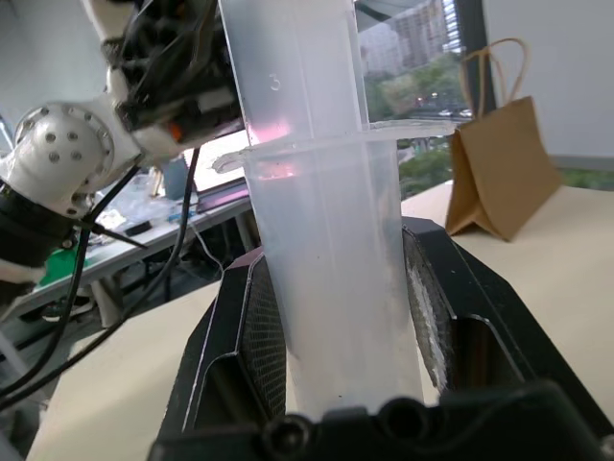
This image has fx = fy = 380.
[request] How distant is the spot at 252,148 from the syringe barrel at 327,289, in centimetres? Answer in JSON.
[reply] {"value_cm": 4}
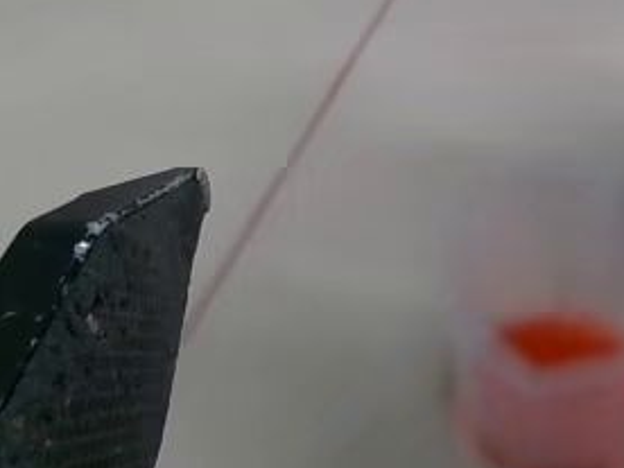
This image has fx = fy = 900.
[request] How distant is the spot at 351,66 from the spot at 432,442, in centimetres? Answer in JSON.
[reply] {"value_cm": 19}
